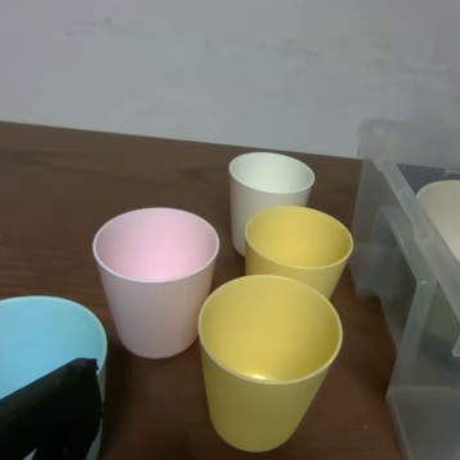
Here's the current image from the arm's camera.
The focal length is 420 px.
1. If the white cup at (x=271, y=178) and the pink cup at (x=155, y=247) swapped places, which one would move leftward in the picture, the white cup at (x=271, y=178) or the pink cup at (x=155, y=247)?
The white cup.
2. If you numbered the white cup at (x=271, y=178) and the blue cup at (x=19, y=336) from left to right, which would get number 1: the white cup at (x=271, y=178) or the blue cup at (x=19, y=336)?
The blue cup.
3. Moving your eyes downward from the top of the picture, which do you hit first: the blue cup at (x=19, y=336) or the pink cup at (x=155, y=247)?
The pink cup.
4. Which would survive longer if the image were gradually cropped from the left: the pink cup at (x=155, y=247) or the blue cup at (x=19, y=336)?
The pink cup.
